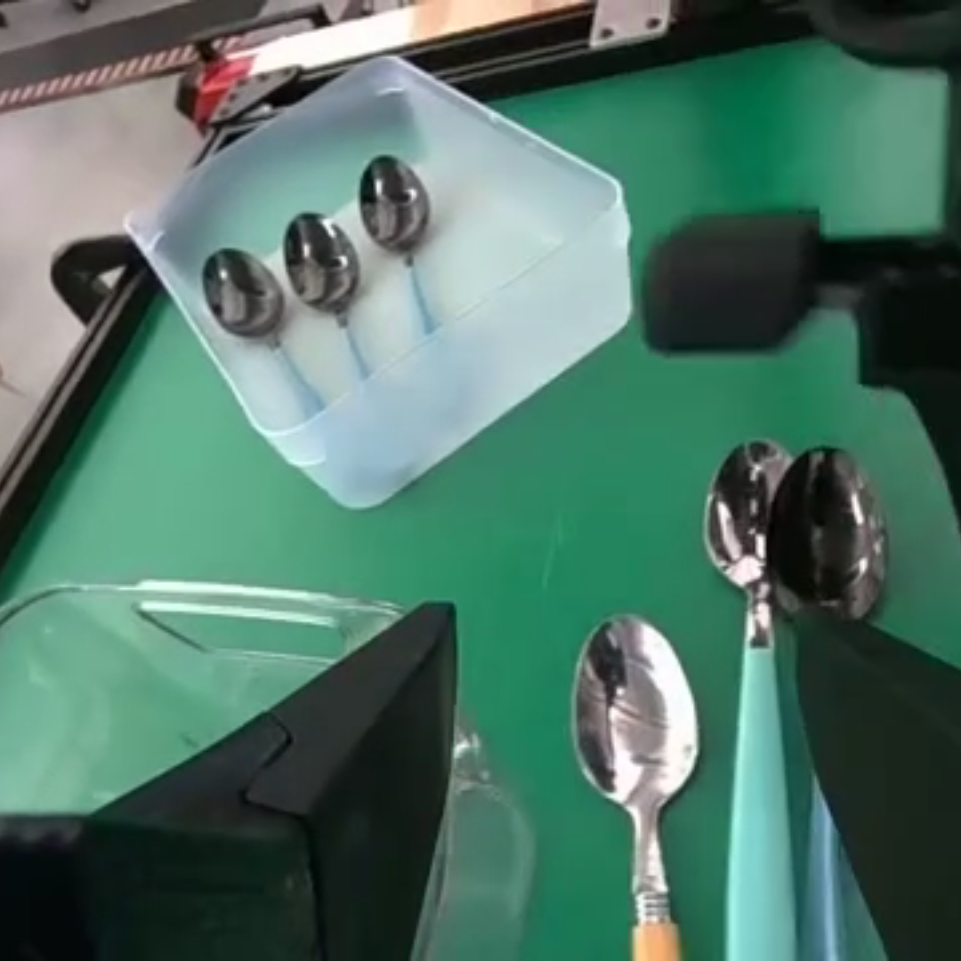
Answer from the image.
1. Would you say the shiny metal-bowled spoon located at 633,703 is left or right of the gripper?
right
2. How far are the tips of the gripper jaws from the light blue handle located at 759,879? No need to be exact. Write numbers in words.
seventeen centimetres
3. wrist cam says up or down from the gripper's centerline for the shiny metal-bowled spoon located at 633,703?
down
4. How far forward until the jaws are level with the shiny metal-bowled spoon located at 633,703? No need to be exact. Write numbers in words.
fifteen centimetres
